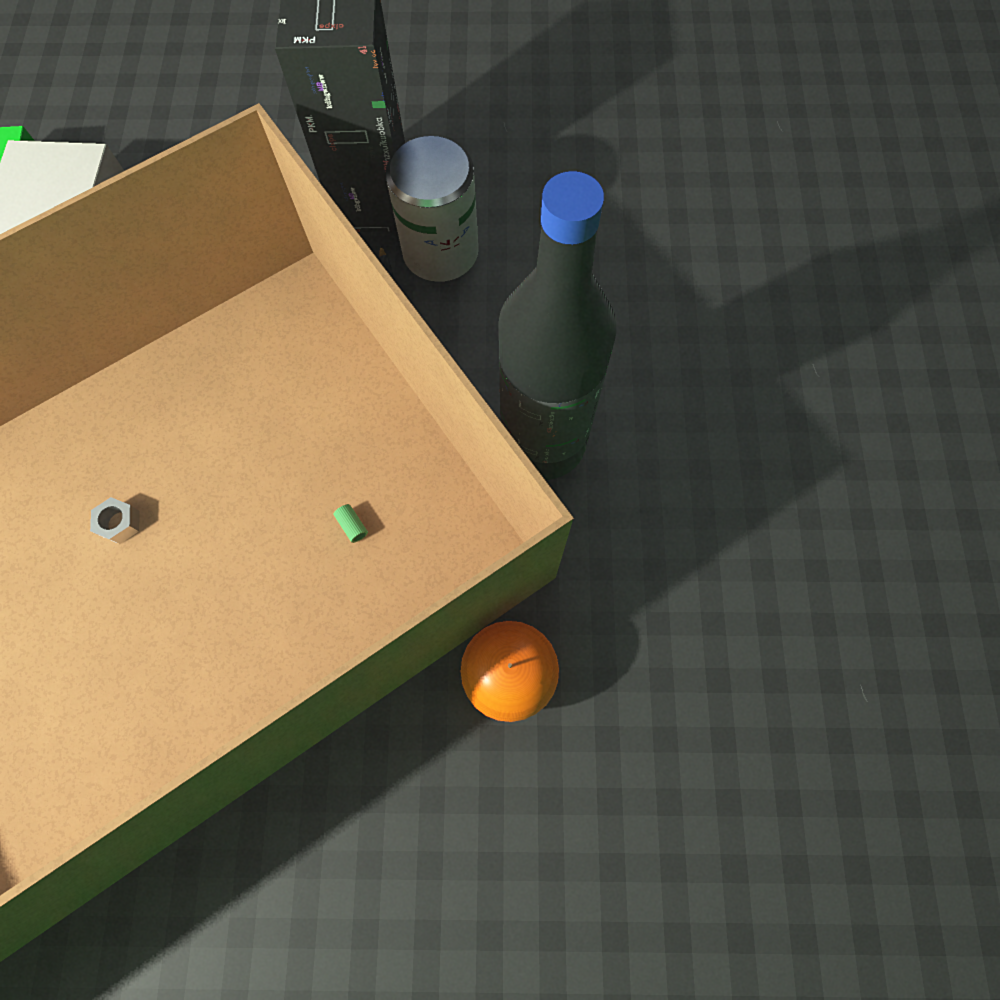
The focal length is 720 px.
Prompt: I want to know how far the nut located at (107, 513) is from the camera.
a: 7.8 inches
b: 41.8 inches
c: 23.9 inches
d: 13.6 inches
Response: c

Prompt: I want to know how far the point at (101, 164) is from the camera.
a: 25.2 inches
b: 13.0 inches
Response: a

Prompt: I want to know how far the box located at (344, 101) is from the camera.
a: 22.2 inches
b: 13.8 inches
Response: a

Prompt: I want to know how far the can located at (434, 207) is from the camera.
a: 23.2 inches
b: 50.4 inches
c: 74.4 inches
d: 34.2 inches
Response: a

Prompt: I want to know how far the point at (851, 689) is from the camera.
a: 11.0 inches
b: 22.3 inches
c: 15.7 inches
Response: b

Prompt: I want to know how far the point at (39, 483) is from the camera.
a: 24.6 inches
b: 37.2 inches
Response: a

